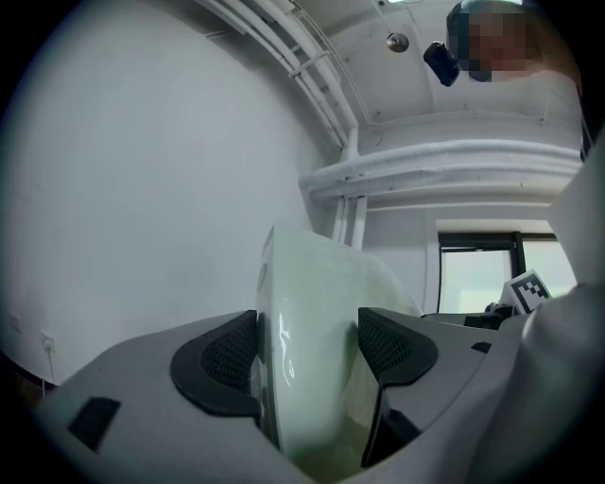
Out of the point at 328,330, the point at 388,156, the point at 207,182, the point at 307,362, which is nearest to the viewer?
the point at 307,362

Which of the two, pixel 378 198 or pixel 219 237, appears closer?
pixel 219 237

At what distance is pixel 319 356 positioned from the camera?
0.250ft

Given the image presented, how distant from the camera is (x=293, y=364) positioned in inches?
2.61

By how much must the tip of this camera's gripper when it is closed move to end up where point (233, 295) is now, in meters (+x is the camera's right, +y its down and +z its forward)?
(-0.469, 0.296, 0.724)

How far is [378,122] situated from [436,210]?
131.0 centimetres

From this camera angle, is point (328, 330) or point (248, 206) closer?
point (328, 330)

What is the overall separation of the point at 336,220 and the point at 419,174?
2.540 feet

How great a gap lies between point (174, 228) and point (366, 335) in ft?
2.888

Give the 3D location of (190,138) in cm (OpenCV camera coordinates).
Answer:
(-65.6, -59.4, 58.4)

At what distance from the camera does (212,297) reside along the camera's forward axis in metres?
0.732

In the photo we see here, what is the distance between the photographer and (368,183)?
1.063 meters

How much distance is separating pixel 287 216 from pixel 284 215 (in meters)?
0.047

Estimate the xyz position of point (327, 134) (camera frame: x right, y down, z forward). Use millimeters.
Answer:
(326, -1514, 1735)

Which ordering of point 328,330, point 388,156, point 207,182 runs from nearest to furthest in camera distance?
1. point 328,330
2. point 207,182
3. point 388,156

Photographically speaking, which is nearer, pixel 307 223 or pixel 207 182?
pixel 207 182

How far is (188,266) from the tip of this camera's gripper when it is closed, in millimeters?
829

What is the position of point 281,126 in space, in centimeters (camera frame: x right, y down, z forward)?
(-21.6, -107.1, 110.5)

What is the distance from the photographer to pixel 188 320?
603 mm

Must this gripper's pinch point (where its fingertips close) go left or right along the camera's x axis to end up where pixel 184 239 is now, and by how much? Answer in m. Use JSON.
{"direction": "left", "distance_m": 0.641}

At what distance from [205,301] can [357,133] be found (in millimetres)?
1853

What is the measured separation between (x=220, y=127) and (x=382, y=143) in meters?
1.583

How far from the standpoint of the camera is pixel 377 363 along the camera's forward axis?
0.215ft

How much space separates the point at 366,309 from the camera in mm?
89

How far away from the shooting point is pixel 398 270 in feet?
3.312

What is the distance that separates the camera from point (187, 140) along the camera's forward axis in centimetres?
57.4

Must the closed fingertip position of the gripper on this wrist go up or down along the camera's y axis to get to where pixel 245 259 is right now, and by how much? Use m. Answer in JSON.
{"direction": "down", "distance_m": 0.068}
